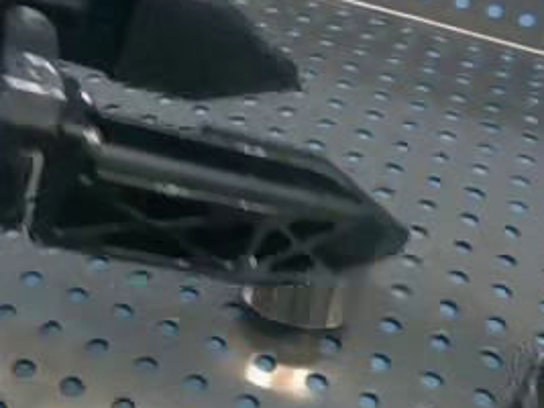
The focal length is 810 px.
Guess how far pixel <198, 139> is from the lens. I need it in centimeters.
Its depth is about 15.1 cm.
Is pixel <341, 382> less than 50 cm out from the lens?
yep
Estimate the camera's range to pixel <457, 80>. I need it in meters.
0.381 m, roughly.
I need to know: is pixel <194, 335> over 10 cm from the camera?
yep
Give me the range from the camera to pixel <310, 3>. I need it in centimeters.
Its depth is about 41.1 cm.
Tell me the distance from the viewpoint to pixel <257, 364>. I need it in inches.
The depth is 9.4 in.
